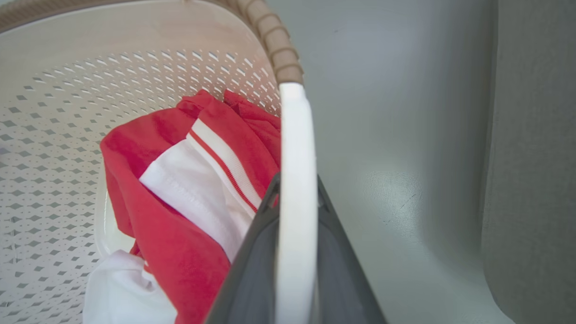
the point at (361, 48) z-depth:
23.9 centimeters
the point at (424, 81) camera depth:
23.3 centimeters
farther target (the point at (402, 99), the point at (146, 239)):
the point at (402, 99)
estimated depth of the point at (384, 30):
23.6 centimeters
